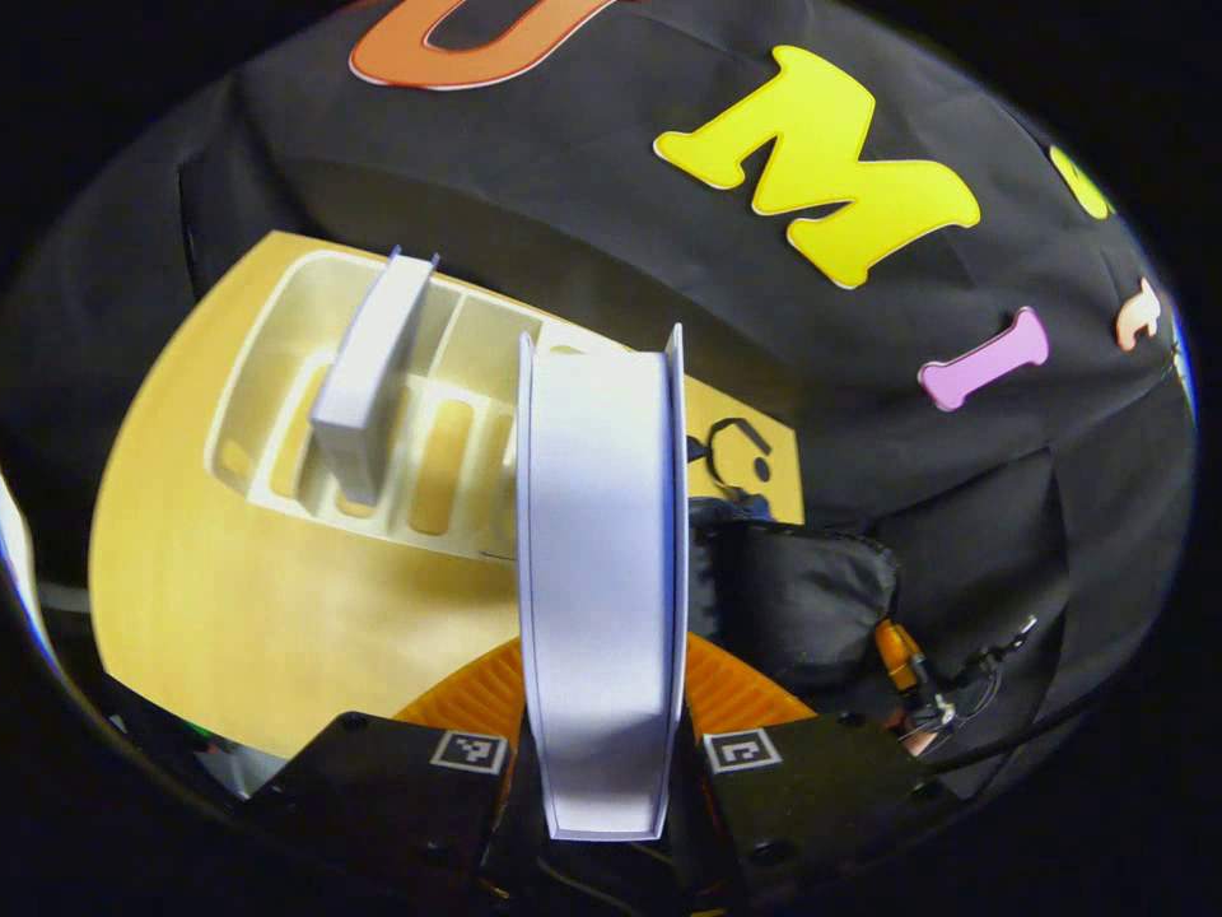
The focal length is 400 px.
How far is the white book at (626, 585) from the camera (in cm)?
10.2
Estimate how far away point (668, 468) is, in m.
0.10
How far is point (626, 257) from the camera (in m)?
0.45
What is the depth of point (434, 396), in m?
0.44
